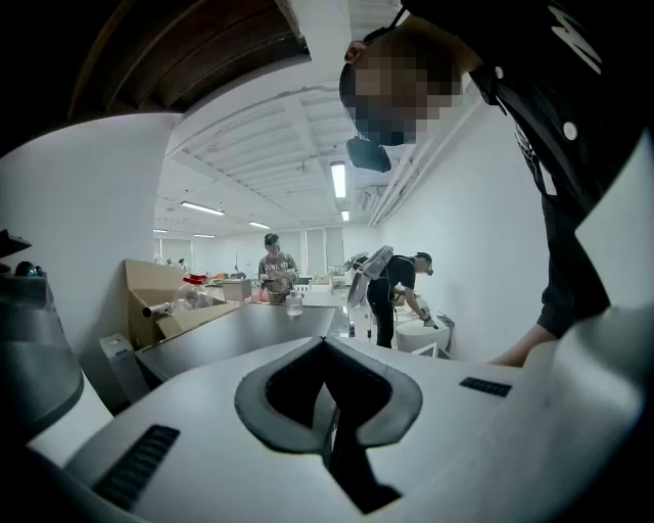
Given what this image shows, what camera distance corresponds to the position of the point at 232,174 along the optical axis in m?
2.285

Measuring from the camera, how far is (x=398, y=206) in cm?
333.9

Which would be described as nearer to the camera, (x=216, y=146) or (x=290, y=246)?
(x=216, y=146)

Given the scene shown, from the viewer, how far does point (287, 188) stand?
3.190m

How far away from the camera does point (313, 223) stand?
481.1cm

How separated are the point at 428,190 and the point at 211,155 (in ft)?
10.739

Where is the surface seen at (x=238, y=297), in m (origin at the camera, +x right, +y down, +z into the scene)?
(-2.582, 1.068, 4.191)

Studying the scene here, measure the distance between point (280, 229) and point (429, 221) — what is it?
14.279ft

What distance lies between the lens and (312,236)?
491.1 centimetres

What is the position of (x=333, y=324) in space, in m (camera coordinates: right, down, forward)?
(0.031, 0.220, 0.518)

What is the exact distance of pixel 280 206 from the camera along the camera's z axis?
4.297 metres

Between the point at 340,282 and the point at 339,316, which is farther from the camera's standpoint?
the point at 340,282

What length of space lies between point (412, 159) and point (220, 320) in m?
2.465

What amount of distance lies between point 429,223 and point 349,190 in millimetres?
1885

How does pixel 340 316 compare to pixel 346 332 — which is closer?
pixel 346 332

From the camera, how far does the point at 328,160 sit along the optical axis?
210.6 centimetres

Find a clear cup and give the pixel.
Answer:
(295, 301)

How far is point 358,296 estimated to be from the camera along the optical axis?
1706 millimetres
